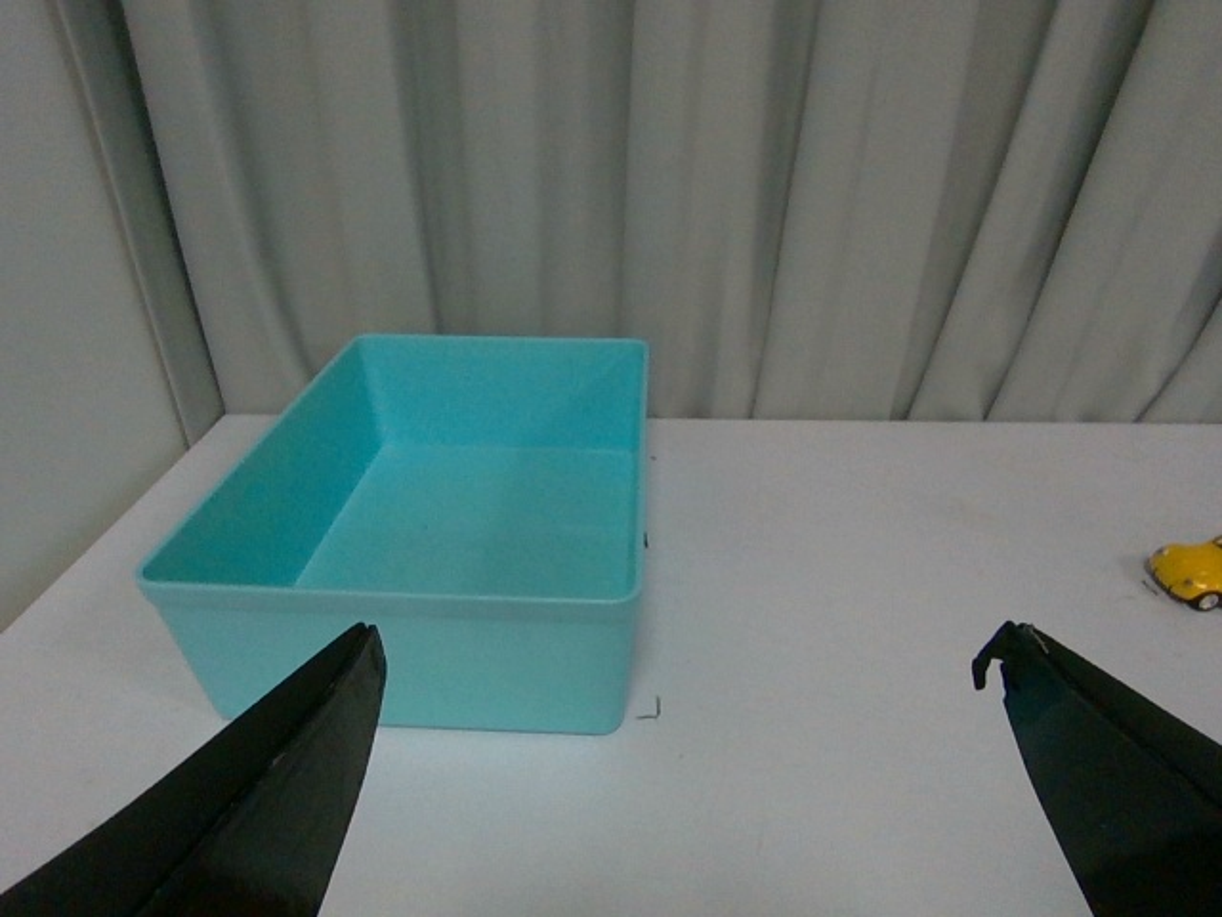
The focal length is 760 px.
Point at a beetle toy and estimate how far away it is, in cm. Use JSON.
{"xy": [1192, 570], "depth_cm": 49.6}
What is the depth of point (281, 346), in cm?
63.1
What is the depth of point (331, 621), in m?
0.353
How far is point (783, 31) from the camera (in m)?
0.517
